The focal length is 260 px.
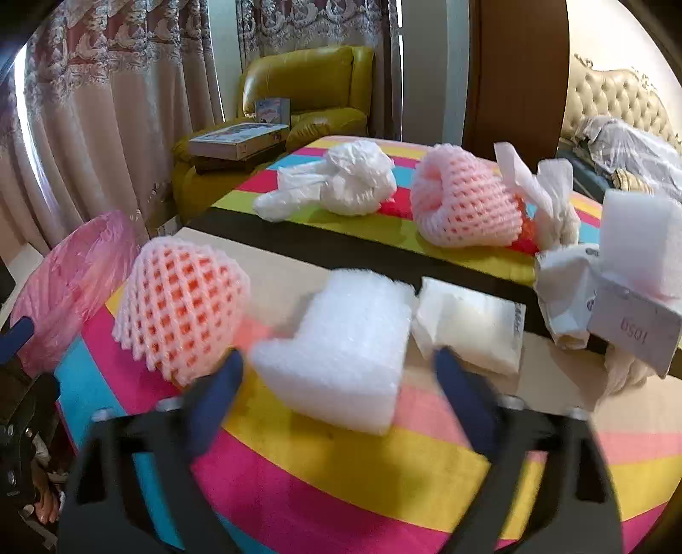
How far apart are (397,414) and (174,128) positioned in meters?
1.604

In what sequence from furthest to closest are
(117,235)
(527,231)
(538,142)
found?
1. (538,142)
2. (117,235)
3. (527,231)

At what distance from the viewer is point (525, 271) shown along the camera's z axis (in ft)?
0.583

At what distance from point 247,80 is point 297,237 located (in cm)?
162.0

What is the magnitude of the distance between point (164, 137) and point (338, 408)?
5.048ft

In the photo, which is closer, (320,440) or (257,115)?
(320,440)

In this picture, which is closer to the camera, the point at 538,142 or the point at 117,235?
the point at 117,235

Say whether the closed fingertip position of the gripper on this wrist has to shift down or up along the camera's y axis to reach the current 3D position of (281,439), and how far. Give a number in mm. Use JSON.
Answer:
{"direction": "down", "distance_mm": 44}

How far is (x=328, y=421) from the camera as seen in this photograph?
4.48 inches

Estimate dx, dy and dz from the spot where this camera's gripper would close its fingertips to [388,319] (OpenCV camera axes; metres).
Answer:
(0.020, -0.019, -0.016)

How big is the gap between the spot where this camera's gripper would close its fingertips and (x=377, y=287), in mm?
37

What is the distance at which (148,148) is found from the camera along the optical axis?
36.45 inches

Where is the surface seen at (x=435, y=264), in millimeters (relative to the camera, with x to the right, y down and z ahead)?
(72, -12, 191)

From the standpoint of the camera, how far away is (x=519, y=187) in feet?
0.521

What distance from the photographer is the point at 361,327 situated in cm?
10.8

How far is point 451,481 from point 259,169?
105.4cm

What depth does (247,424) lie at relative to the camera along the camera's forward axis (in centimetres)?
11.8

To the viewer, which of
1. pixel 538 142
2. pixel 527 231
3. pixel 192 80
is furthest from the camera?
pixel 192 80

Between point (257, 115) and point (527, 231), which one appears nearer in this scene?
point (527, 231)

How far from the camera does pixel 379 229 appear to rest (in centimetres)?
22.5

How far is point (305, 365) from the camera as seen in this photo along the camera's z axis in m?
0.091

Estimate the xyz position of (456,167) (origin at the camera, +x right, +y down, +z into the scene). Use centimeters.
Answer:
(8.0, -7.8, 15.7)

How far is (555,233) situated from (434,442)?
0.184 meters

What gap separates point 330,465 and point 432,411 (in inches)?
2.29

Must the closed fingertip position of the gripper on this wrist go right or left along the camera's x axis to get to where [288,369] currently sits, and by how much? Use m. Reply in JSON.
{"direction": "left", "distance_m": 0.020}

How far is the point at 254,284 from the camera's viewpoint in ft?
0.622

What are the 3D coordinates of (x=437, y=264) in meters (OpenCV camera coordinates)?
(0.073, -0.012, 0.191)
